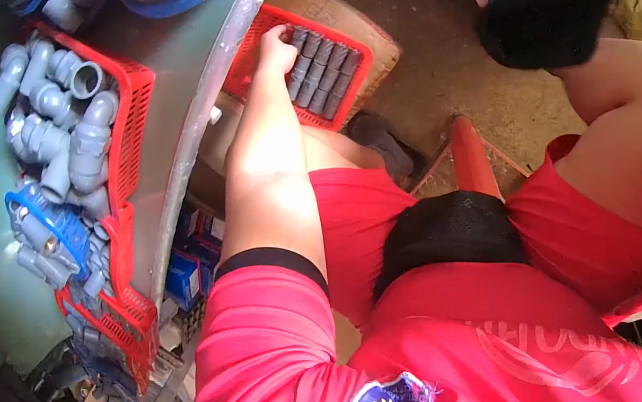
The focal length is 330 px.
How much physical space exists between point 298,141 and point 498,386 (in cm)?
35.3

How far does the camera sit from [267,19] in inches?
23.80

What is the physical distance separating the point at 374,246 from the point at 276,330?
0.826ft

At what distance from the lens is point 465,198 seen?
1.183ft

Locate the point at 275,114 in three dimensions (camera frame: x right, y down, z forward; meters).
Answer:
(-0.062, -0.116, 0.426)

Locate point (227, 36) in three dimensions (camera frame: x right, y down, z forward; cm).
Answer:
(-8.7, -14.3, 25.4)

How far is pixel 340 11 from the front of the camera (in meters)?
0.590

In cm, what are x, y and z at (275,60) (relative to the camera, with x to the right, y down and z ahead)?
(-8.1, -23.2, 50.5)

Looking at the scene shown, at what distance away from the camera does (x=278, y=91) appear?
46.9 cm

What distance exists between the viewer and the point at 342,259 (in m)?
0.425

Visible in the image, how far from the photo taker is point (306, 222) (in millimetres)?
319

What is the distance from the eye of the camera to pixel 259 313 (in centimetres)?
20.8

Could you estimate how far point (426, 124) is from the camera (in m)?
0.825

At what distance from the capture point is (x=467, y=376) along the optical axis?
0.553 ft

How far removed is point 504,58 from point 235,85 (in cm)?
70.5
